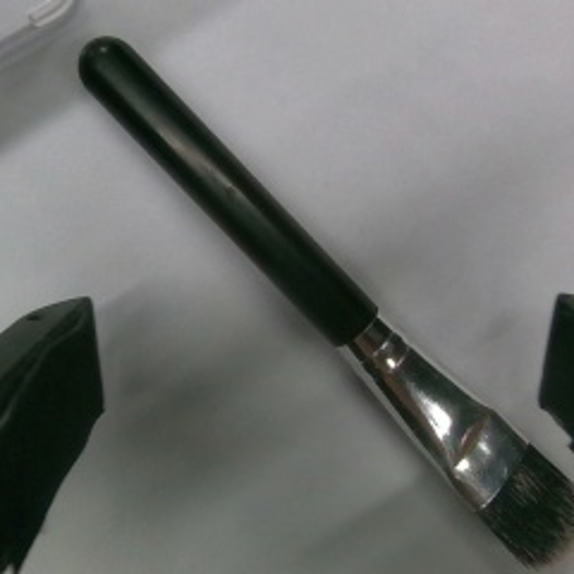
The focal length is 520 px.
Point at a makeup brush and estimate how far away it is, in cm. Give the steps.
Position in the image: (515, 489)
Edges: (98, 38), (567, 546)
Size in pixels = sqrt((567 - 98)**2 + (546 - 38)**2) = 691 px
Physical size ~ 13.8 cm
Distance from the camera = focal length * physical size / size in pixels = 520 * 13.8 / 691 = 10.4 cm
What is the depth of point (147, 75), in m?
0.096
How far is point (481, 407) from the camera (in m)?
0.106
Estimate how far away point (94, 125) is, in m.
0.105
